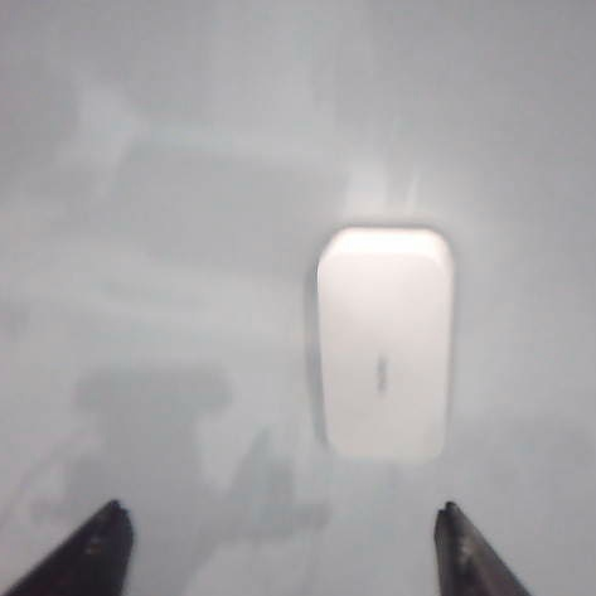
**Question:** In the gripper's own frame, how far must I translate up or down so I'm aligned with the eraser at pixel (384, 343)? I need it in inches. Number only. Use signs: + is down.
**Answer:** 3.1

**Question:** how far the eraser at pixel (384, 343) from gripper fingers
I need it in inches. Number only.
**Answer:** 7.1

